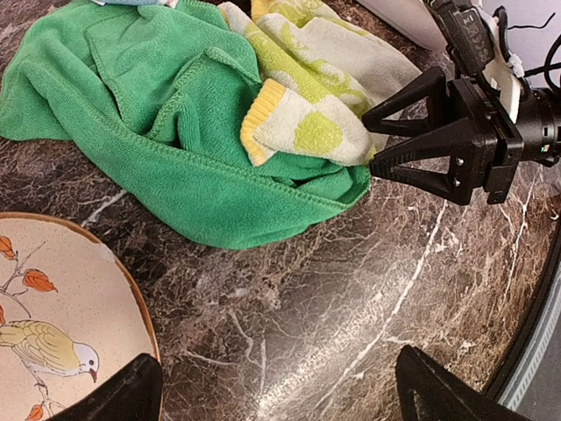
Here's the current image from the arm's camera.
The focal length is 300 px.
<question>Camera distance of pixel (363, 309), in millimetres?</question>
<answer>~238 mm</answer>
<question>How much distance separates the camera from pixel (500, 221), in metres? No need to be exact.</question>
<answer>~0.33 m</answer>
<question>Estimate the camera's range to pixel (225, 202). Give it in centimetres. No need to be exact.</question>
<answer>~19 cm</answer>
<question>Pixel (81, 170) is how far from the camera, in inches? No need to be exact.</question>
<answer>~8 in</answer>
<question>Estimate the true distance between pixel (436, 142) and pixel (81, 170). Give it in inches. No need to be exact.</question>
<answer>~10 in</answer>
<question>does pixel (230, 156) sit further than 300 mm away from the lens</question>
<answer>no</answer>
